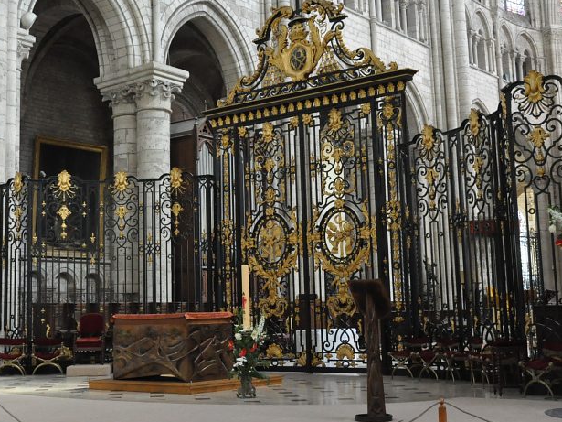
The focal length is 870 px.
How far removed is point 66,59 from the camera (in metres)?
24.5

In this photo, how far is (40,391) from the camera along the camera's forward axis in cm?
1038

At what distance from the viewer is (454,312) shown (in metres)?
11.0

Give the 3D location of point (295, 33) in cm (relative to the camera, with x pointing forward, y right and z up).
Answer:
(1197, 20, 245)

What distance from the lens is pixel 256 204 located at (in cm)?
1249

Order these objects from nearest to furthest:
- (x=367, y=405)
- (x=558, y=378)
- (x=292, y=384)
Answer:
(x=367, y=405)
(x=558, y=378)
(x=292, y=384)

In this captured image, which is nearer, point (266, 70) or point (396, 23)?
point (266, 70)

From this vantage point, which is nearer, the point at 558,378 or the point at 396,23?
the point at 558,378

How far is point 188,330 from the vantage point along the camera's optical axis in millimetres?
9718

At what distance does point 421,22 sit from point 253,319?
19.1 metres

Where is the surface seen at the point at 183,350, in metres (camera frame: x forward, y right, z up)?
(9.77, -1.10, -1.56)

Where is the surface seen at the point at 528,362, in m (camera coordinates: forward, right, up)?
(8.78, 2.47, -1.51)

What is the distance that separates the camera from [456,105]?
28623mm

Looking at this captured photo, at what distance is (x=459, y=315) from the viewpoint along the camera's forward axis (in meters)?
10.4

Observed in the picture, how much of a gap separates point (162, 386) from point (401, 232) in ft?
11.7

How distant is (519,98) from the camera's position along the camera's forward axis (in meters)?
9.58

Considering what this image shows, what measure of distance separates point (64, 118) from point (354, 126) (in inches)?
564

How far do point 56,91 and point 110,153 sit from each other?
7.53 feet

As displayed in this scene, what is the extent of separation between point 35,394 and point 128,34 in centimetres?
963

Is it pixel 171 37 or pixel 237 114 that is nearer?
pixel 237 114

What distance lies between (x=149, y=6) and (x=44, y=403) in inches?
431

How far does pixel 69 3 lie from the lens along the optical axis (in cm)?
2076

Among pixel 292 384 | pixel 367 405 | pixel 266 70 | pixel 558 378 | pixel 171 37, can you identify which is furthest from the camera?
pixel 171 37
